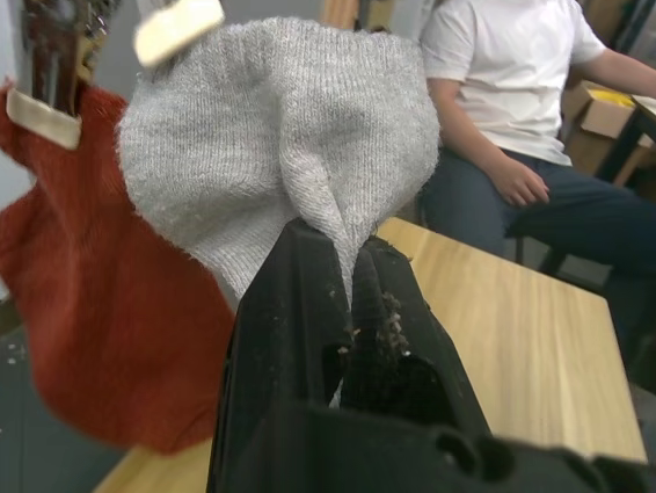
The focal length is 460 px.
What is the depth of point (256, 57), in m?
0.097
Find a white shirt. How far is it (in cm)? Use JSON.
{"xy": [504, 40], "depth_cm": 97.1}
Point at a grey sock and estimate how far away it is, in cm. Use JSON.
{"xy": [281, 121], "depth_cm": 9.4}
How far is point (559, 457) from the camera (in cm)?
5.1
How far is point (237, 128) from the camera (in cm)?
10.0
